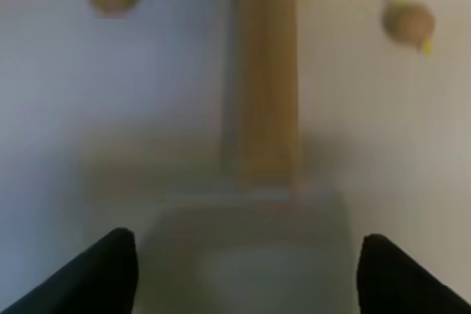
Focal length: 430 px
Which way is the pellet drum toy at (266, 13) from the hand, and how far along each of the hand's axes (mm)? Return JSON. Count left and up and forward as positive.
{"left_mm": -4, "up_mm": 42, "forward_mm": 39}

